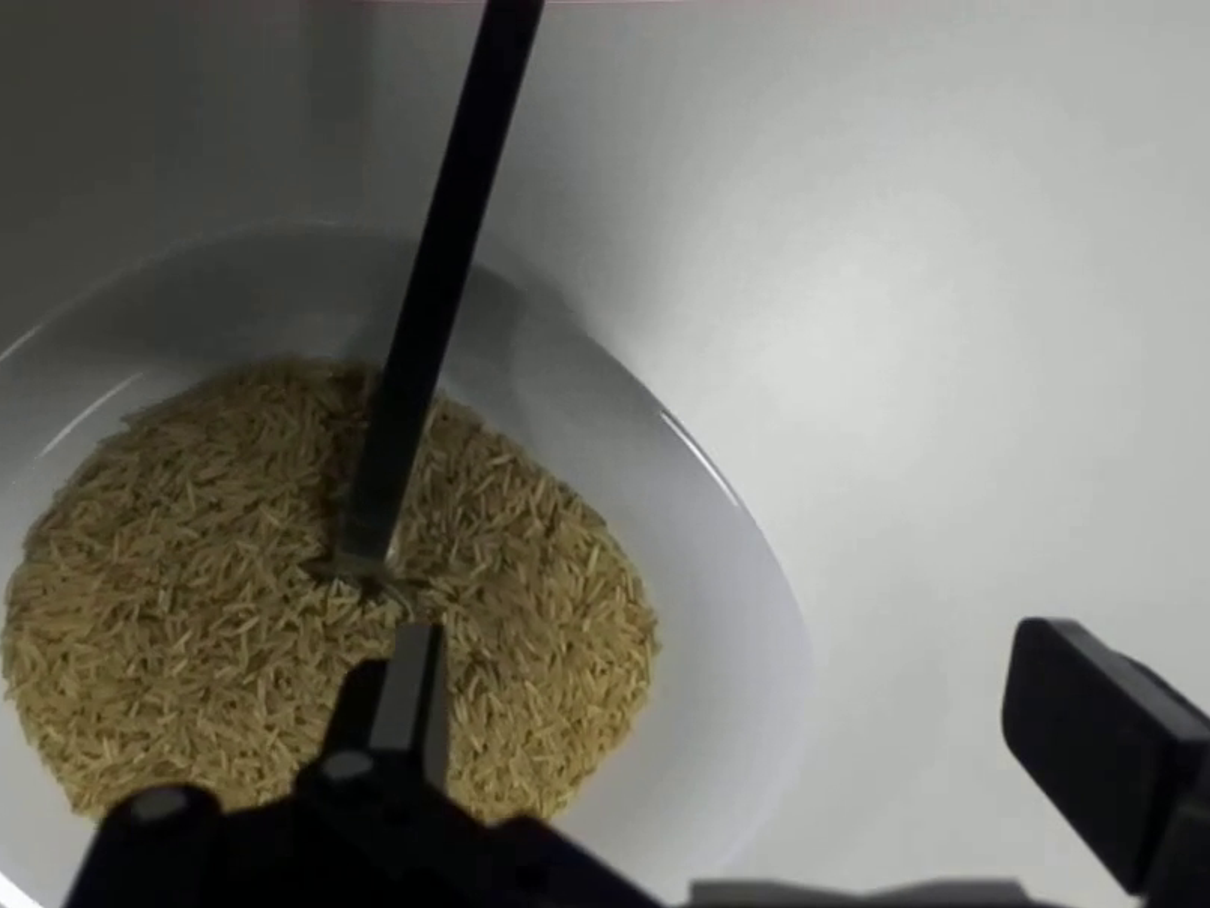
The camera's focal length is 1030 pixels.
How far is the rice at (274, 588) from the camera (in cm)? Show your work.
True span ≈ 15.1 cm
Endpoints: (8, 587), (644, 591)
Span in pixels = √((644 - 8)² + (591 - 587)²) = 636 px
Depth = focal length × true span / span in pixels = 1030 × 15.1 / 636 = 24.5 cm
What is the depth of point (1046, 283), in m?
0.254
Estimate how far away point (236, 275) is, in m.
0.205
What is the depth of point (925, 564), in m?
0.284
